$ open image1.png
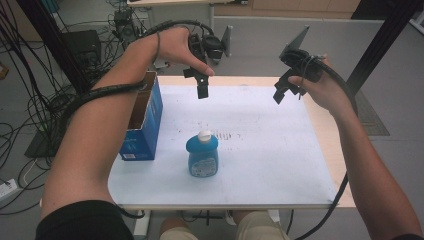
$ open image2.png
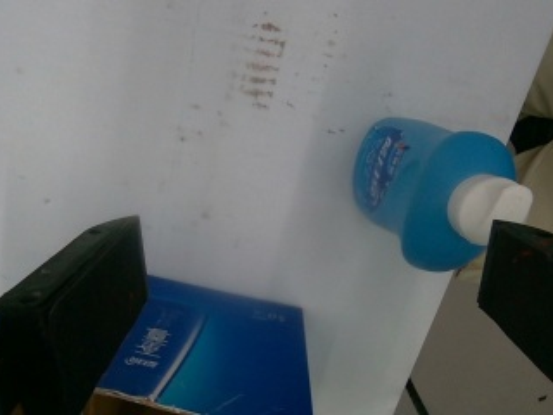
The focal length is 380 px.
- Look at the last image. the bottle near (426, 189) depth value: 19.9 centimetres
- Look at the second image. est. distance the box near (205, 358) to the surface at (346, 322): 17.3 centimetres
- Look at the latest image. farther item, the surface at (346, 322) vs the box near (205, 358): the surface at (346, 322)
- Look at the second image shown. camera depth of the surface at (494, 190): 16.8 centimetres
